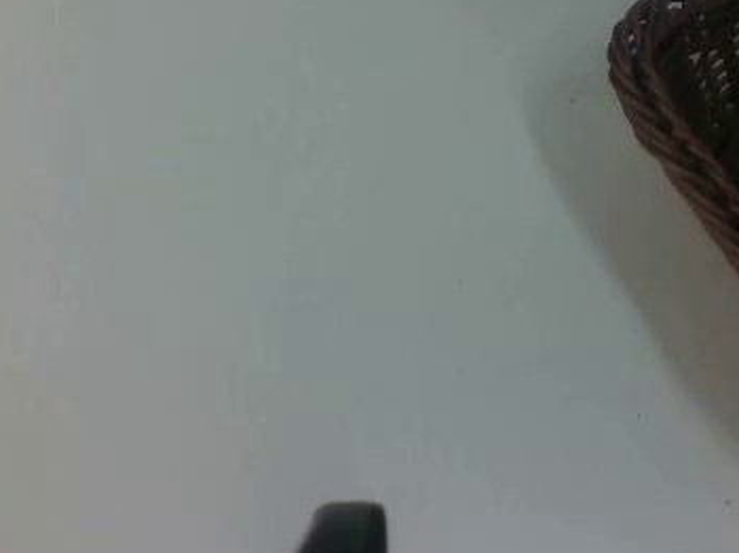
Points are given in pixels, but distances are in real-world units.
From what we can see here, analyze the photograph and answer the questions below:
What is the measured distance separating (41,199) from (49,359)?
0.07 meters

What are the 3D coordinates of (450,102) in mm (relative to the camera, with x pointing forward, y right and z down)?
(507, 32, -69)

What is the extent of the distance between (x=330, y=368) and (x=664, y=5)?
172mm

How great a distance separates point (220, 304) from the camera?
468mm

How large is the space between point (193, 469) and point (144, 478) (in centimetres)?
1.6

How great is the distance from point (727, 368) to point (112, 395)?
0.21 metres

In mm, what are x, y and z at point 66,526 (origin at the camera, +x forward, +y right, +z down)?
(430, -98, 81)

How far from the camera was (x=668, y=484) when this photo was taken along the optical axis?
426 millimetres

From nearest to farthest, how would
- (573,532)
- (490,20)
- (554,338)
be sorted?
(573,532), (554,338), (490,20)

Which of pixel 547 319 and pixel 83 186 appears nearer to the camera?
pixel 547 319

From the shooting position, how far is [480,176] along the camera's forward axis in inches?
19.29

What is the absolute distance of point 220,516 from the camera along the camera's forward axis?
0.43 metres

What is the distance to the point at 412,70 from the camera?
1.693ft

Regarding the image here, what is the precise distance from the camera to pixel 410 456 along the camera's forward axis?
0.44 m

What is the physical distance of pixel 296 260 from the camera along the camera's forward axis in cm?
47.6

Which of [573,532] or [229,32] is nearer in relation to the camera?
[573,532]

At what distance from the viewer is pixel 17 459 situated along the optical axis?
0.44 m

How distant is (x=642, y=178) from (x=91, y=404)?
217 mm

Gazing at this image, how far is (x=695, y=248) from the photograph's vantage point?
1.541 ft

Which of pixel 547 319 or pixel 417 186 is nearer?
pixel 547 319

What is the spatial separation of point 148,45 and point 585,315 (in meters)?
0.21

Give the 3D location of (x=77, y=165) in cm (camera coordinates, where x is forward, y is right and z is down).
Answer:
(50.1, -11.2, -4.3)

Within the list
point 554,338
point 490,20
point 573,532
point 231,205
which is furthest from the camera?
point 490,20
